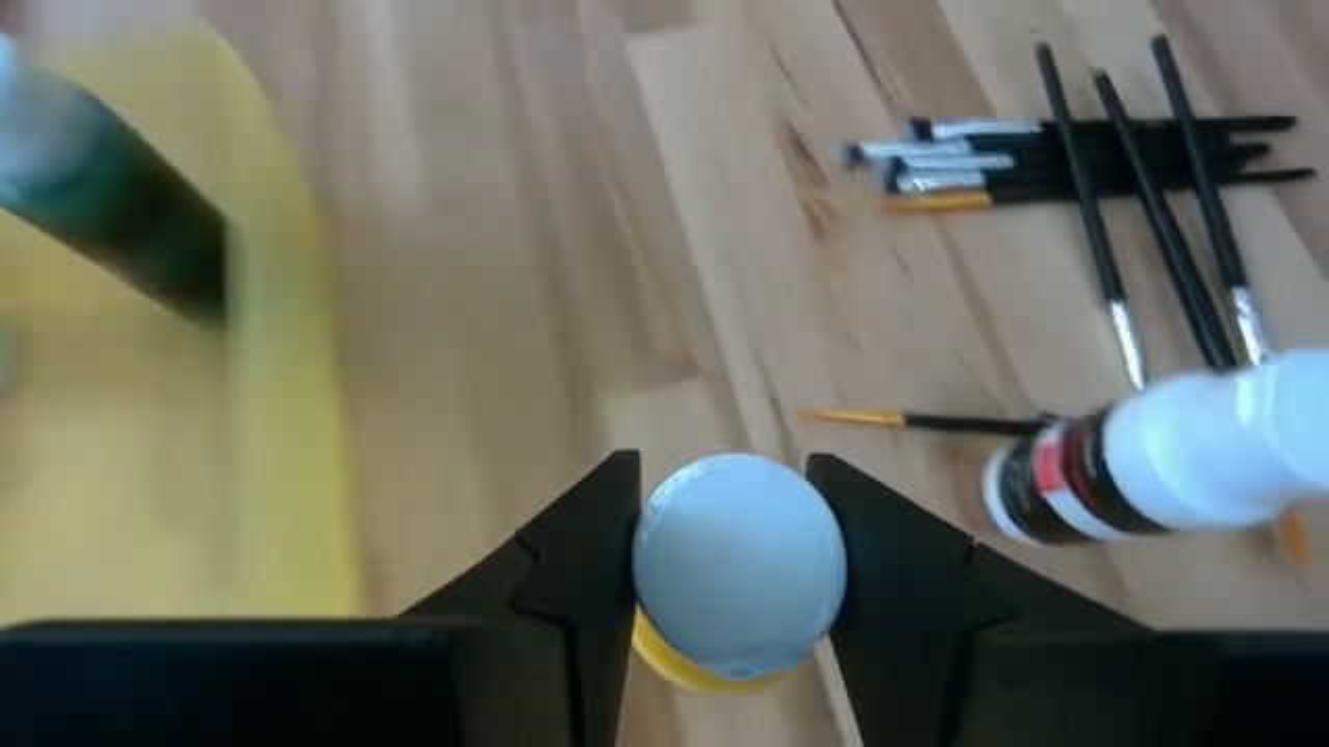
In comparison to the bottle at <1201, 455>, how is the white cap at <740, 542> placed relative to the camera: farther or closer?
closer
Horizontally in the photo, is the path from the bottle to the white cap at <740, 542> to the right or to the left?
left
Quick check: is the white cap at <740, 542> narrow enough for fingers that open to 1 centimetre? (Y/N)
N
